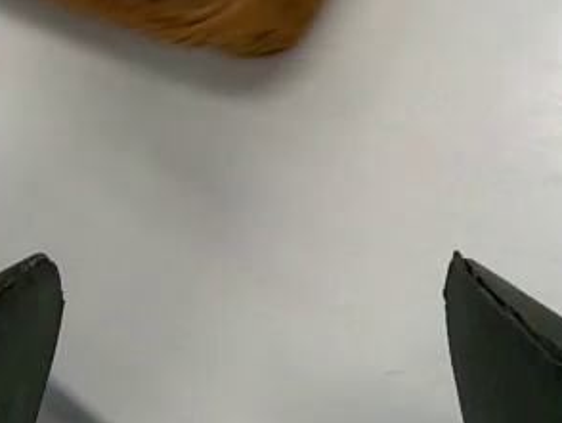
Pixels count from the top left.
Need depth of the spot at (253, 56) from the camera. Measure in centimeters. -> Roughly 37.3 cm.
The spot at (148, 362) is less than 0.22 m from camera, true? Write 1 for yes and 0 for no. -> 0
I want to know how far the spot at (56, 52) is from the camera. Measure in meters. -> About 0.458 m.
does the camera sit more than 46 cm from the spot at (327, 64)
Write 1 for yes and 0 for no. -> 0
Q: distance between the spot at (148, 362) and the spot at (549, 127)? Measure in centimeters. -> ~23.2 cm
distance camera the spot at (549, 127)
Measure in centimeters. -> Roughly 30.0 cm from the viewpoint.
